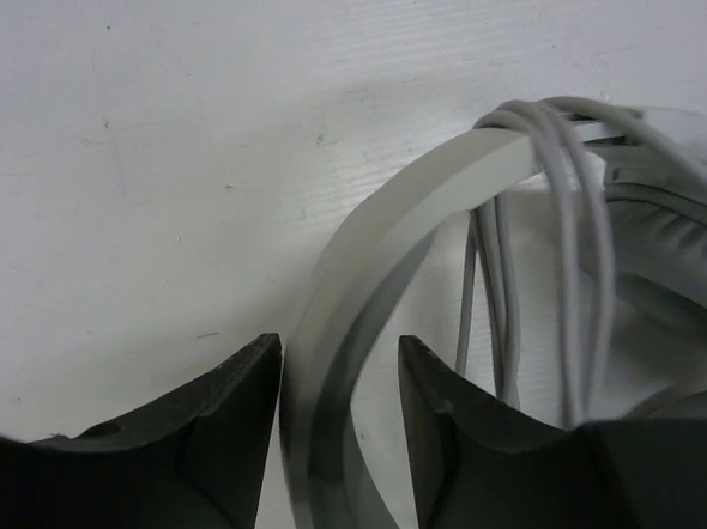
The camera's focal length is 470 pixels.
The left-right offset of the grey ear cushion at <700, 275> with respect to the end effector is 101 mm right.
